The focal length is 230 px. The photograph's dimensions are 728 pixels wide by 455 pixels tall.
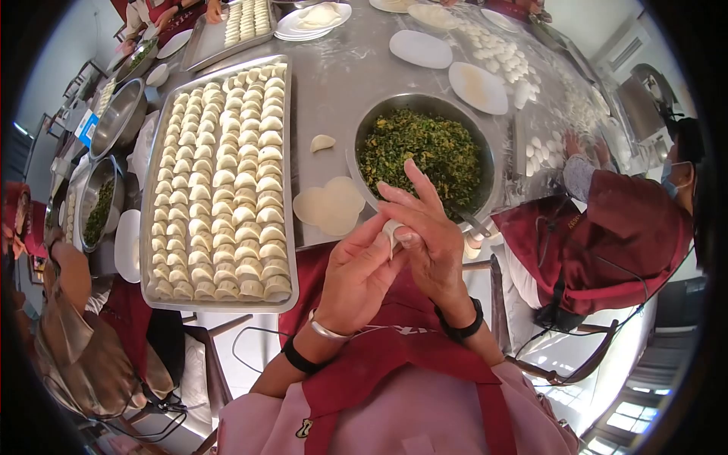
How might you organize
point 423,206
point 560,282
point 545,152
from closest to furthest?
point 423,206, point 560,282, point 545,152

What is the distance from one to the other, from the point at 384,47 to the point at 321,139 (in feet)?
1.275

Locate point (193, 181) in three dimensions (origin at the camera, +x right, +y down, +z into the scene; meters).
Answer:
(-0.358, -0.080, 0.410)

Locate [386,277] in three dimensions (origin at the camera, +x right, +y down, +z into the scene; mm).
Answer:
(33, 68, 258)

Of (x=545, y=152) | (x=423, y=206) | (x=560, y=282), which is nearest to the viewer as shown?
(x=423, y=206)

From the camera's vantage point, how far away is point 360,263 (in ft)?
0.729

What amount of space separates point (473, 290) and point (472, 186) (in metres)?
0.906

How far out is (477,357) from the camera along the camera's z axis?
0.220 meters

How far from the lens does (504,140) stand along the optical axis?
19.61 inches

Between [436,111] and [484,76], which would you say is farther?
[484,76]

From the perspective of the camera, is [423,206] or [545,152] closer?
[423,206]

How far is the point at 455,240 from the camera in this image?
8.53 inches

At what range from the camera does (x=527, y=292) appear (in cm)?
50.4

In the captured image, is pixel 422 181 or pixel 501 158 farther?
pixel 501 158

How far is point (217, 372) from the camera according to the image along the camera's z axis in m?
0.528

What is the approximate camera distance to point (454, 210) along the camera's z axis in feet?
1.304

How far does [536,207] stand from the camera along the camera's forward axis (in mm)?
571

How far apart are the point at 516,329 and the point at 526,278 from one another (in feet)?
0.538

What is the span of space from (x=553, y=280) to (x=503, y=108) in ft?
1.564

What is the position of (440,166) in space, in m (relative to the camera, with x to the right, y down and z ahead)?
(0.157, -0.099, 0.418)

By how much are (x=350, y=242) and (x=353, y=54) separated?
0.549m

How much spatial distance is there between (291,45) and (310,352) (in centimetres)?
75.1

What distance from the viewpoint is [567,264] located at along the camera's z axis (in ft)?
1.201
